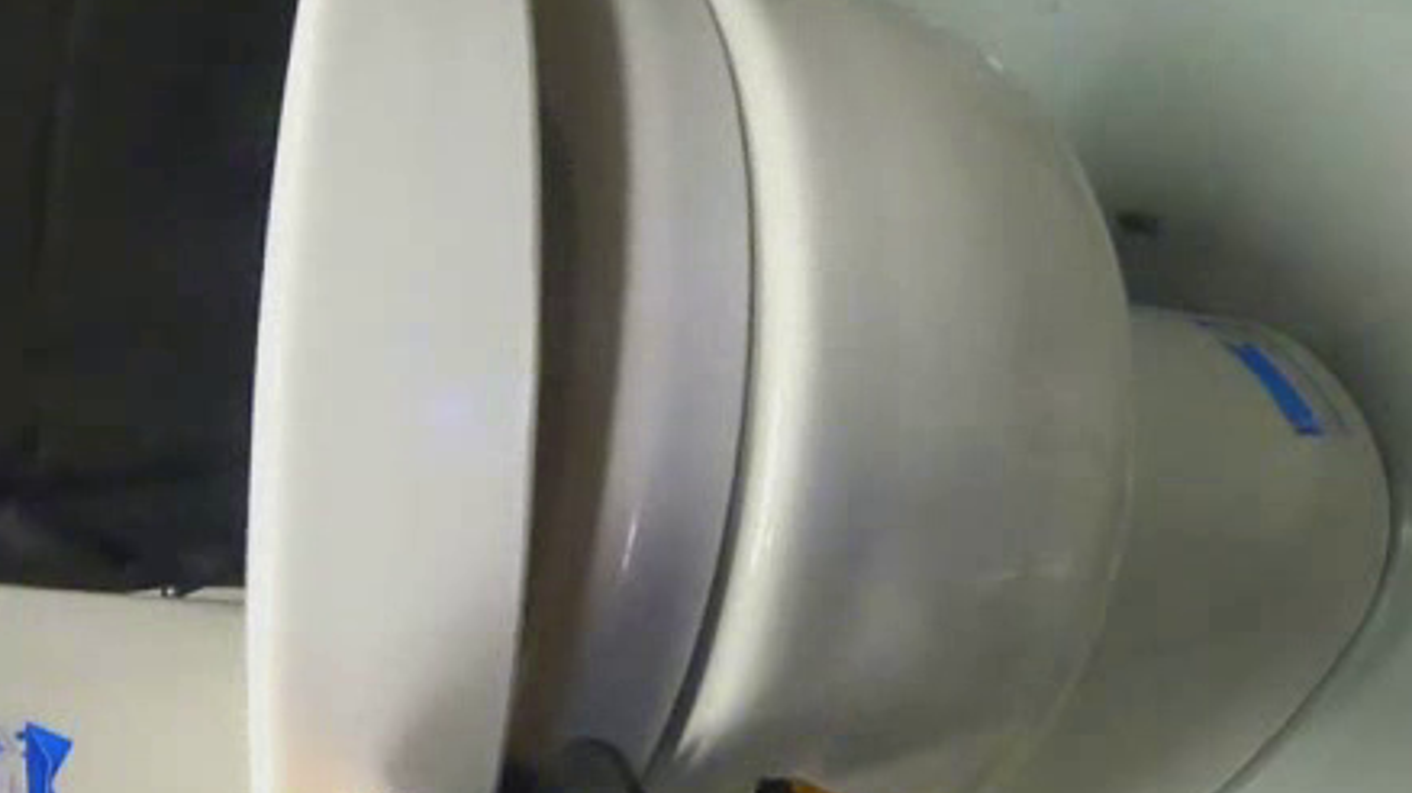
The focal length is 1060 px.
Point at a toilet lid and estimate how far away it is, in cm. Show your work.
Location: (401, 198)
Endpoints: (255, 415), (532, 429)
Size in pixels = sqrt((532 - 255)**2 + (429 - 415)**2) = 277 px
Real size ~ 3.8 cm
Distance = focal length * real size / size in pixels = 1060 * 3.8 / 277 = 14.5 cm
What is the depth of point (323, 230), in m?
0.143
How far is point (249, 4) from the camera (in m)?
0.840
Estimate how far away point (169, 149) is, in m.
0.928
